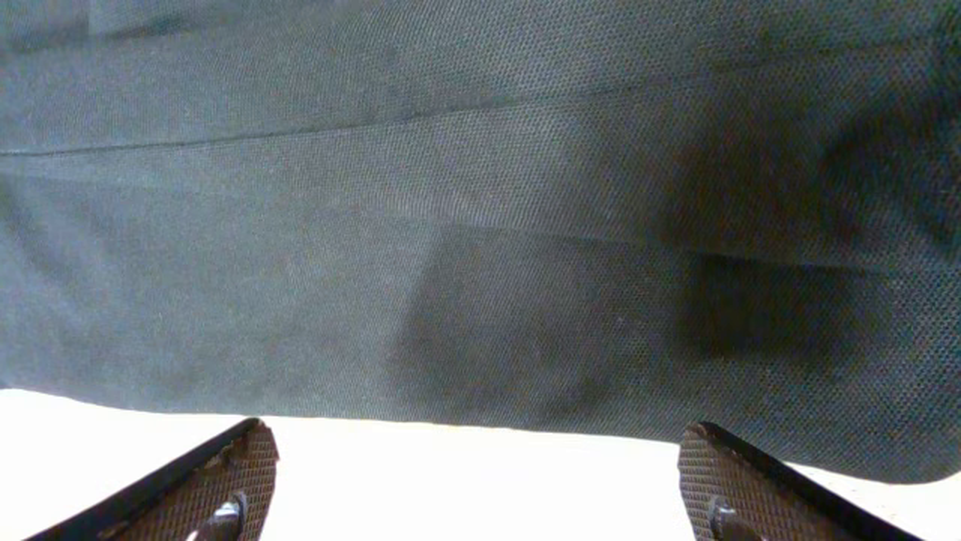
Input: You're looking through the wrist camera. How would you move to aim straight at the fabric at (578, 217)? Reply in plain English.
Output: Needs 2.6 cm to the right and 3.2 cm up to point at the fabric at (578, 217).
Input: How deep is the fabric at (578, 217) relative to the fingertips, in the gripper's pointing direction? Reply in plain English.
Output: Approx. 4.6 cm.
